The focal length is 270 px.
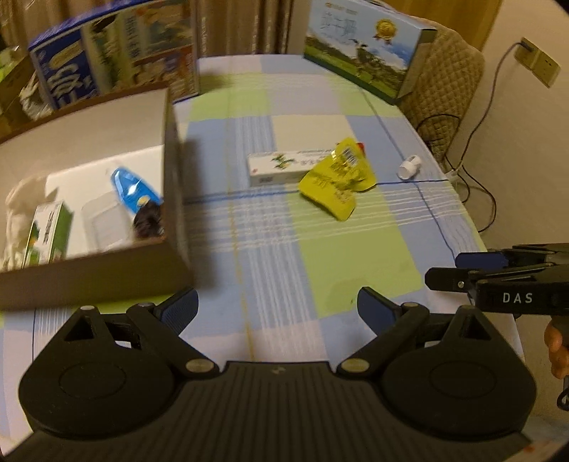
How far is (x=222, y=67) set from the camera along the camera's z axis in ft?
1.77

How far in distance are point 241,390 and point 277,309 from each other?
230mm

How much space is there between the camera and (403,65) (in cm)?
42.9

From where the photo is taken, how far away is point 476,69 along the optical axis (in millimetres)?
585

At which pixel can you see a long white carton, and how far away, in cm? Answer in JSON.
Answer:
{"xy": [273, 169], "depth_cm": 34.5}

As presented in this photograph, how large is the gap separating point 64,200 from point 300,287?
0.37m

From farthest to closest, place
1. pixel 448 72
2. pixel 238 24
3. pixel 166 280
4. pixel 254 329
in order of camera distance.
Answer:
pixel 238 24
pixel 448 72
pixel 254 329
pixel 166 280

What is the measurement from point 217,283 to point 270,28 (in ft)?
4.62

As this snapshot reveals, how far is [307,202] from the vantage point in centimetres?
35.6

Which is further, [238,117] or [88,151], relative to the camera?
[238,117]

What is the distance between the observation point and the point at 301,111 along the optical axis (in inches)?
18.31

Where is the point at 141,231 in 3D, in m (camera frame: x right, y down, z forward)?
(-0.154, 0.007, 0.272)

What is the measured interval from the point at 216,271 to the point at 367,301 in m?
0.20

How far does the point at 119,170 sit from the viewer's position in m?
0.32

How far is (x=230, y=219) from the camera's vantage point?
33.1 centimetres

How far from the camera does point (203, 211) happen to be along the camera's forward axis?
1.091 ft

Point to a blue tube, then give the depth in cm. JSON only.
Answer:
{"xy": [133, 190], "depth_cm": 31.6}

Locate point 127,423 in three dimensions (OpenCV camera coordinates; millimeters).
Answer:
(-30, 40, 36)

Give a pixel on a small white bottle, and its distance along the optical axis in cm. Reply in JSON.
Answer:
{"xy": [409, 167], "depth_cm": 38.0}

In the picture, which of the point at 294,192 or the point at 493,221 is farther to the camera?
the point at 493,221

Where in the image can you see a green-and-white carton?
(47, 233)

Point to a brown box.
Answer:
[170,153]
